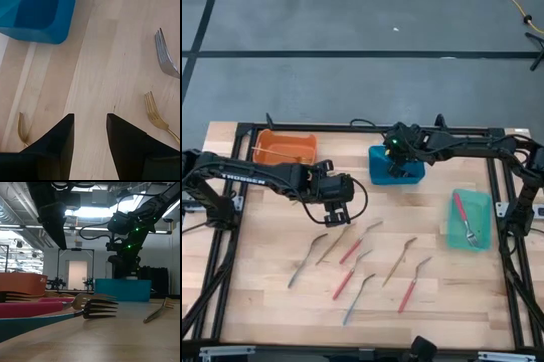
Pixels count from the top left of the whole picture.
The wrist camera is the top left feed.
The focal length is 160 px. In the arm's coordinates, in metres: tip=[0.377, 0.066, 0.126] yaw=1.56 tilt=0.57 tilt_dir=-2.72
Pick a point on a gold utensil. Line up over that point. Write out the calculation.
Gold utensil: pixel (19, 129)
Spot straight below the gripper: (106, 119)
Offset right in the image ≈ -0.142 m
Offset up in the image ≈ -0.018 m
Image right, in the arm's axes = (cos(yaw), sin(yaw)) = (cos(1.56), sin(1.56)) = (0.011, 1.000)
Image up, in the arm's axes = (-sin(yaw), cos(yaw)) = (-1.000, 0.011)
Move = offset right × image right + offset up × image up = -0.142 × (0.011, 1.000) + (-0.018) × (-1.000, 0.011) = (0.016, -0.142) m
New position = tip + move = (0.377, 0.066) + (0.016, -0.142) = (0.393, -0.076) m
Length of the move = √(0.016² + (-0.142)²) = 0.143 m
Lined up to begin with (within 0.02 m)? 0.143 ≥ 0.02, so no
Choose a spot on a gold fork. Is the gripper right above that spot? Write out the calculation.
Gold fork: pixel (162, 124)
Spot straight below the gripper: (106, 119)
Offset right in the image ≈ 0.073 m
Offset up in the image ≈ -0.007 m
Image right, in the arm's axes = (cos(yaw), sin(yaw)) = (cos(1.56), sin(1.56)) = (0.011, 1.000)
Image up, in the arm's axes = (-sin(yaw), cos(yaw)) = (-1.000, 0.011)
Move = offset right × image right + offset up × image up = 0.073 × (0.011, 1.000) + (-0.007) × (-1.000, 0.011) = (0.008, 0.073) m
New position = tip + move = (0.377, 0.066) + (0.008, 0.073) = (0.385, 0.139) m
Length of the move = √(0.008² + 0.073²) = 0.073 m
Lined up (within 0.02 m)? 0.073 ≥ 0.02, so no
